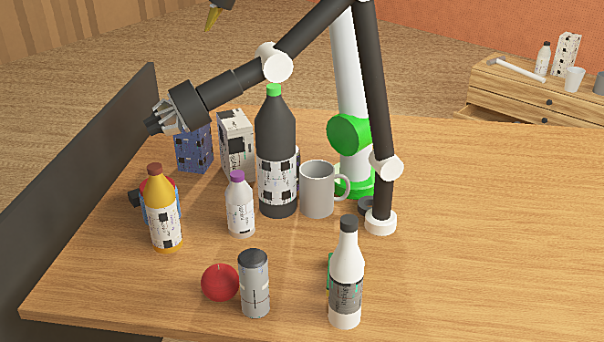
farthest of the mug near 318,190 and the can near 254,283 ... The mug.
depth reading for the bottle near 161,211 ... 1.168 metres.
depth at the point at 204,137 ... 1.458 metres.
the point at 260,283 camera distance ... 1.026 metres.
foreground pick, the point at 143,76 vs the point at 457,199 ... The point at 457,199.
